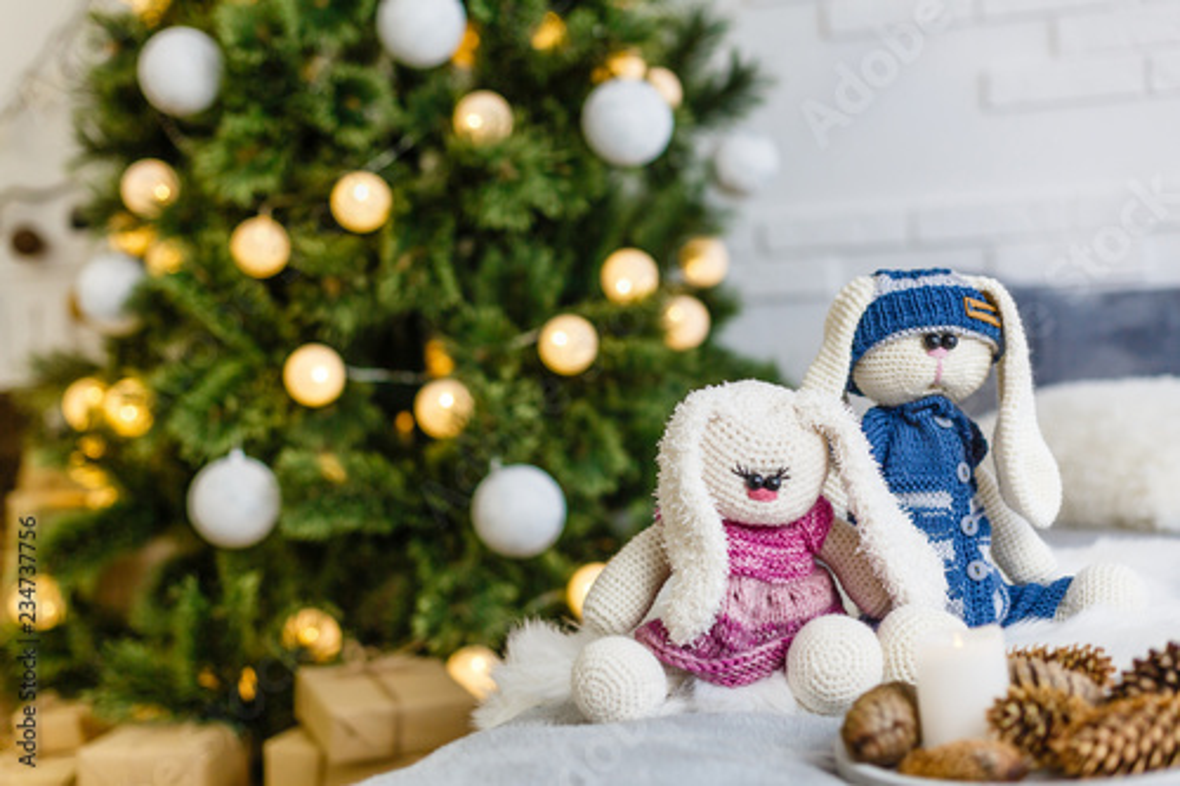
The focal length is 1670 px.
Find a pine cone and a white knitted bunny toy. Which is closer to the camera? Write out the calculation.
Pine cone: pixel (966, 761), depth ≈ 78.0 cm
White knitted bunny toy: pixel (754, 560), depth ≈ 96.1 cm
Comparison: 78.0 < 96.1
Closer: pine cone
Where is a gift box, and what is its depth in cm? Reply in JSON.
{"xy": [381, 709], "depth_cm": 141.5}
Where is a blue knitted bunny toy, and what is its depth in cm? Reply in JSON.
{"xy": [947, 449], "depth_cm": 104.3}
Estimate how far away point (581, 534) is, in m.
1.62
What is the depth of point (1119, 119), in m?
1.83
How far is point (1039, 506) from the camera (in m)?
1.05
